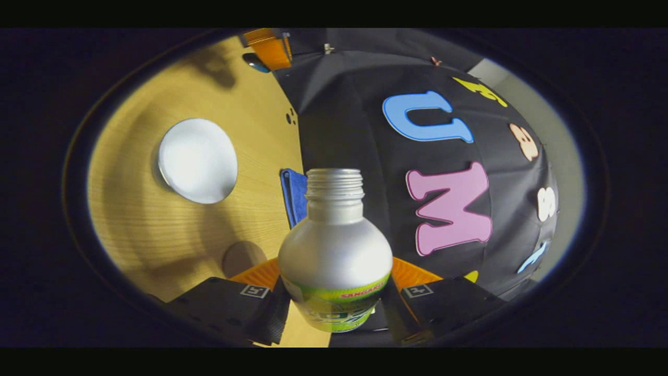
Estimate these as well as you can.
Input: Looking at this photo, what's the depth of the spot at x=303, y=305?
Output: About 0.083 meters.
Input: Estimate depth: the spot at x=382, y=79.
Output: About 0.445 meters.
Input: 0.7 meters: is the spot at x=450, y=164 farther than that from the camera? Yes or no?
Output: No.
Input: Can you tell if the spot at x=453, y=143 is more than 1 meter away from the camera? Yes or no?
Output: No.
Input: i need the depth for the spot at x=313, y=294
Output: About 0.074 meters.
